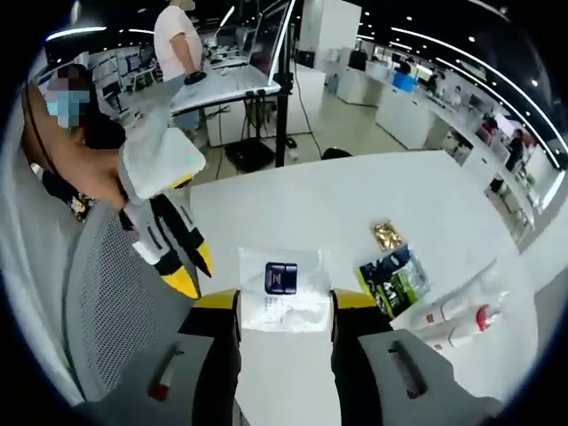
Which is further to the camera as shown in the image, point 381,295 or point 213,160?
point 213,160

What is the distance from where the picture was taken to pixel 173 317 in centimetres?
21.4

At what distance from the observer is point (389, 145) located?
7.112ft

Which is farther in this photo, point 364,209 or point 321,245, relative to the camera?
point 364,209

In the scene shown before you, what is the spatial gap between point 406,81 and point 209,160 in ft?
9.432

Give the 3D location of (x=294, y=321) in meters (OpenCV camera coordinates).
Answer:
(0.006, 0.075, 0.109)

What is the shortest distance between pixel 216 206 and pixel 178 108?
227 millimetres

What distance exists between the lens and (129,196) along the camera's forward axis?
0.421 feet

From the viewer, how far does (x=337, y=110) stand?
2734mm

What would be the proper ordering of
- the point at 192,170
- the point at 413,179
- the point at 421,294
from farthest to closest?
the point at 413,179 → the point at 421,294 → the point at 192,170

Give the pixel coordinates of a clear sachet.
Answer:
(284, 293)

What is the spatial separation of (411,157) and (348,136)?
176.1 centimetres

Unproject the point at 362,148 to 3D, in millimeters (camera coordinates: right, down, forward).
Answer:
(903, -710, 1994)

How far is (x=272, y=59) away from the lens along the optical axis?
297 millimetres

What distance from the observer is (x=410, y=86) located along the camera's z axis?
1886mm

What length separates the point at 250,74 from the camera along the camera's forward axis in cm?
41.2

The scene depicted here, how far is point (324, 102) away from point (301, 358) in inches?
138.81

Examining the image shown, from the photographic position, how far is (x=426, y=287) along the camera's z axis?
10.66 inches

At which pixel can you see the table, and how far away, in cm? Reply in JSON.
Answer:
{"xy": [229, 82], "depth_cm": 38.2}
